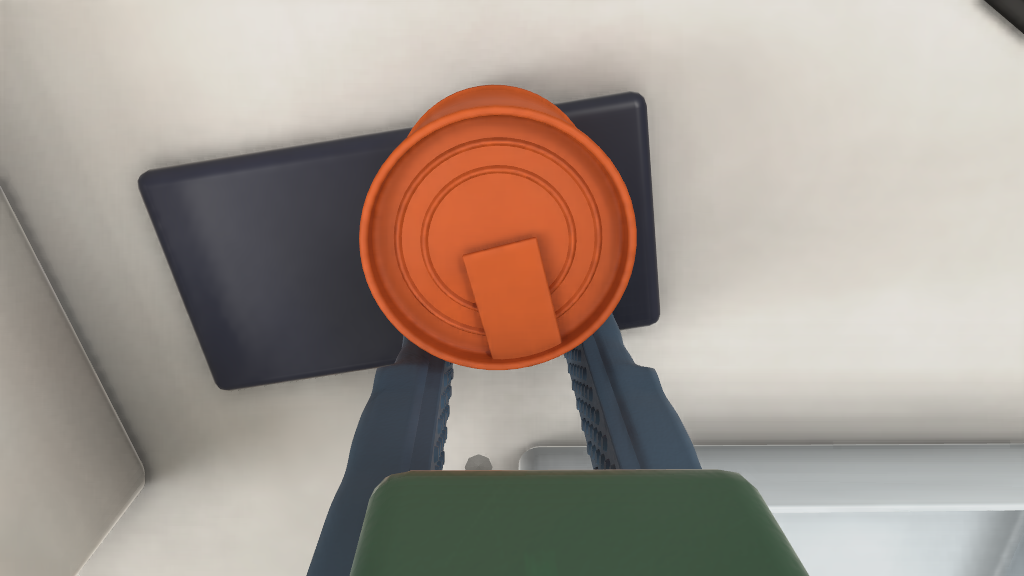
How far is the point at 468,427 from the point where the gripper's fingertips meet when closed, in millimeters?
43

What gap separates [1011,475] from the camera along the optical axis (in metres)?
0.18

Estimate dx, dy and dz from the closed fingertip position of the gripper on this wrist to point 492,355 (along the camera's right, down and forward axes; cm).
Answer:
(-0.3, 0.2, -4.9)

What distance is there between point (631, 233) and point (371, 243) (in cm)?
4.7

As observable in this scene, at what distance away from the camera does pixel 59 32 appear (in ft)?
0.48

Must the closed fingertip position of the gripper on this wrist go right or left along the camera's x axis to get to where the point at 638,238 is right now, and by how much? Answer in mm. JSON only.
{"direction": "right", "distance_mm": 34}

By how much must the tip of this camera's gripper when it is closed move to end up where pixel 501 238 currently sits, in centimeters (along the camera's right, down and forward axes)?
(-0.1, -2.0, -5.6)

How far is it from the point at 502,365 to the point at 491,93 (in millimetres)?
58

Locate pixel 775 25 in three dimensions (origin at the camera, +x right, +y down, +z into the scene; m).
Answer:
(0.065, -0.065, 0.151)

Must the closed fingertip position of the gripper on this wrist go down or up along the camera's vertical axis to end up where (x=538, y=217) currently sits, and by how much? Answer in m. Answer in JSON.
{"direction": "up", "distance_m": 0.024}

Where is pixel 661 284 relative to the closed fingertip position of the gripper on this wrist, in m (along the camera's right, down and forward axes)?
(0.044, -0.012, 0.008)

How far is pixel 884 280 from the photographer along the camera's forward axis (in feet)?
0.58

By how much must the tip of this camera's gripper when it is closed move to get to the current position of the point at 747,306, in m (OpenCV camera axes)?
(0.070, -0.005, 0.011)

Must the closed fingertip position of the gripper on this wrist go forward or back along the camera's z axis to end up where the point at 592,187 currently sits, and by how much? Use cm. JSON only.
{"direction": "back", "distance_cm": 5.9}

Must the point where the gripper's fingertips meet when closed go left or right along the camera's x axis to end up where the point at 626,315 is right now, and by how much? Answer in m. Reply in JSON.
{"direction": "right", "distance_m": 0.032}

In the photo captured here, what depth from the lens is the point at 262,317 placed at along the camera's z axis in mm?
166

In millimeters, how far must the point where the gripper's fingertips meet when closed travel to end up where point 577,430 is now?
48

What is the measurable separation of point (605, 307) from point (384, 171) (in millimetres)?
47

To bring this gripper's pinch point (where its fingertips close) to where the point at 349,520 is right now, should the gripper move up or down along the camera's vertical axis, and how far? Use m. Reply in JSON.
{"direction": "down", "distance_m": 0.022}

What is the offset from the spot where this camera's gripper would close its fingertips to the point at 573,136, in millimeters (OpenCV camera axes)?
(11, -36, -66)
